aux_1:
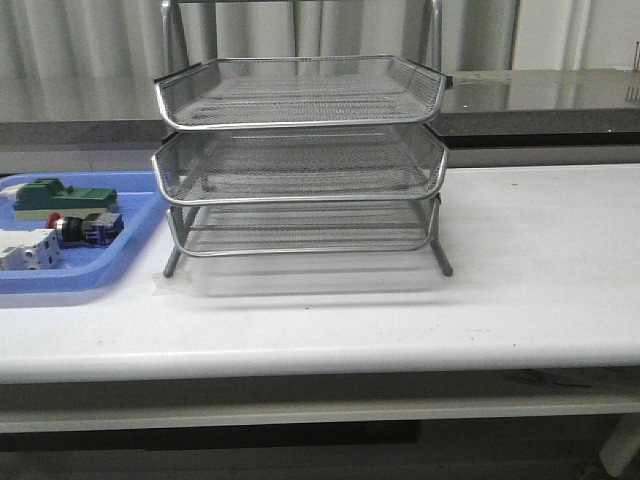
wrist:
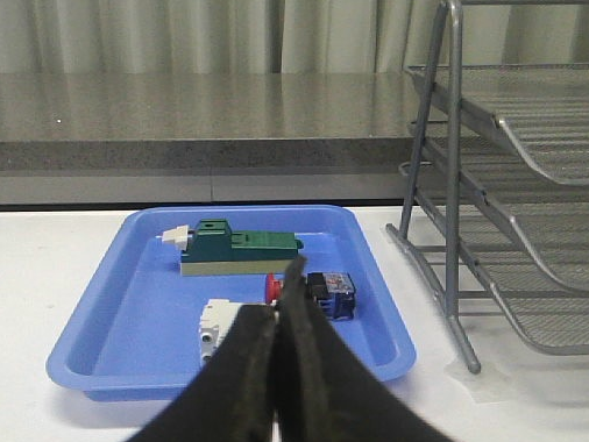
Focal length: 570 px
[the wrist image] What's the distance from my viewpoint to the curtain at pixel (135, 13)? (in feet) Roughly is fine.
4 feet.

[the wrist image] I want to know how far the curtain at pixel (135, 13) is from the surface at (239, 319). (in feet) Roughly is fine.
4 feet.

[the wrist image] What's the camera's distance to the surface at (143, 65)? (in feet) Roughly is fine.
4 feet.

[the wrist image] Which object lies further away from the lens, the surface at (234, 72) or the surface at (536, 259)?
The surface at (234, 72).

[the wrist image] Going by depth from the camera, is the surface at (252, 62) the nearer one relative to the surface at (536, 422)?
No.

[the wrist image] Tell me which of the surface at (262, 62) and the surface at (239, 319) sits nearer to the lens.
The surface at (239, 319).

